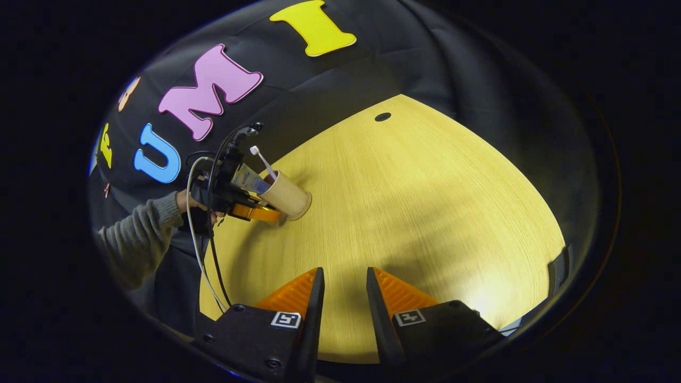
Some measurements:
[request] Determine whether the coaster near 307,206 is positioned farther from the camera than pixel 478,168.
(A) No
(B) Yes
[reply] B
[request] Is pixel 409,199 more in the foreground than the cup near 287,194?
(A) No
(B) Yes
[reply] B
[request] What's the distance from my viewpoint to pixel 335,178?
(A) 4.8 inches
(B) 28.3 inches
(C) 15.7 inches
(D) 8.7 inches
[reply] C
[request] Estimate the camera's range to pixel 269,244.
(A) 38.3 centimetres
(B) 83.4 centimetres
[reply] A
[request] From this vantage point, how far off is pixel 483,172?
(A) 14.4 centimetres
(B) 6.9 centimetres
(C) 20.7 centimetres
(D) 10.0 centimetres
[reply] C
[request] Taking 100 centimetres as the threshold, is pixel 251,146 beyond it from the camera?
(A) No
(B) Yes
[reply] A
